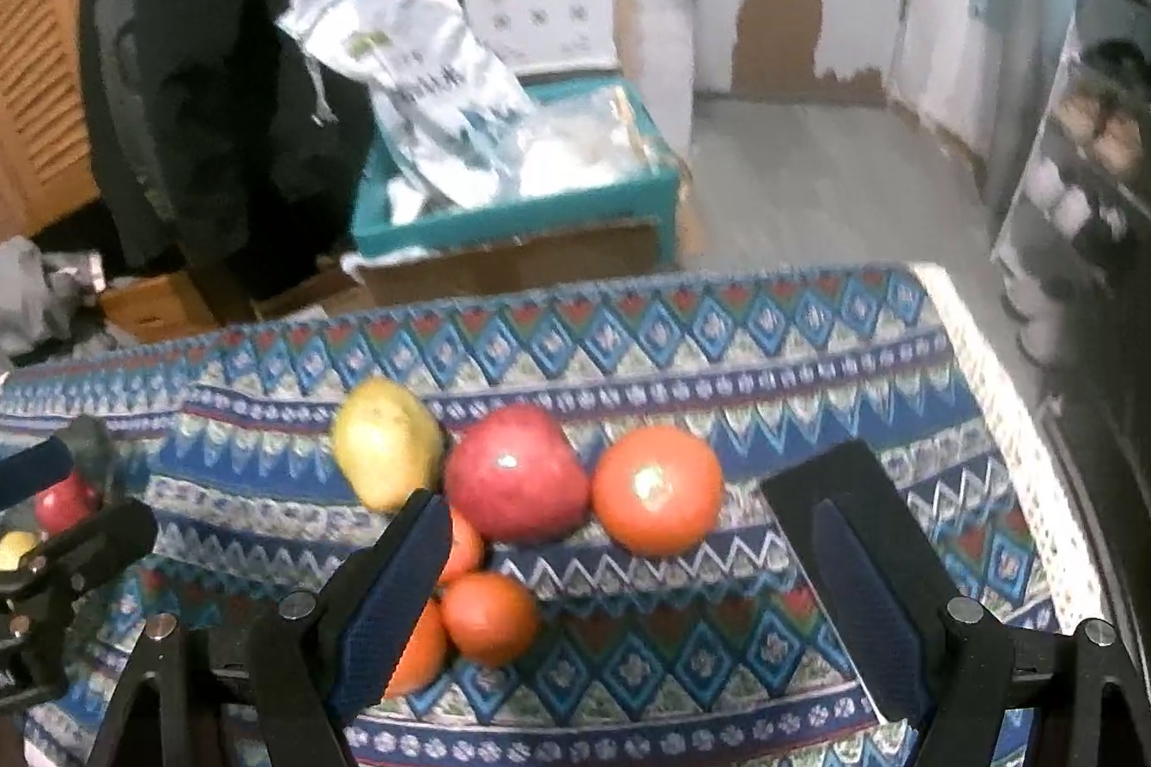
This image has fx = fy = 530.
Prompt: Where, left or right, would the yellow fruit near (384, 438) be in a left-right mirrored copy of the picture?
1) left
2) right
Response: 2)

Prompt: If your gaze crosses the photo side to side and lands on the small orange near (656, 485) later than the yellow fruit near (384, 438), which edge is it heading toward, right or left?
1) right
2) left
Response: 1)

